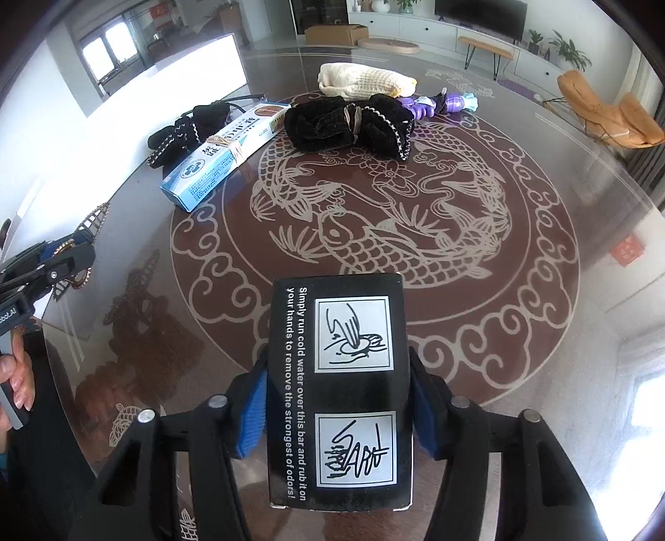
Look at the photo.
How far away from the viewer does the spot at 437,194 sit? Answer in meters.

0.167

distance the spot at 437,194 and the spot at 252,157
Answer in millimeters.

163

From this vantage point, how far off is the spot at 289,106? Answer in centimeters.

20.2

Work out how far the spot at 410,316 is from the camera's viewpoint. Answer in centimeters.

13.4

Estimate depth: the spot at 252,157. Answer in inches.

8.0

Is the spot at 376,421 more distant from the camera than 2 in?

Yes

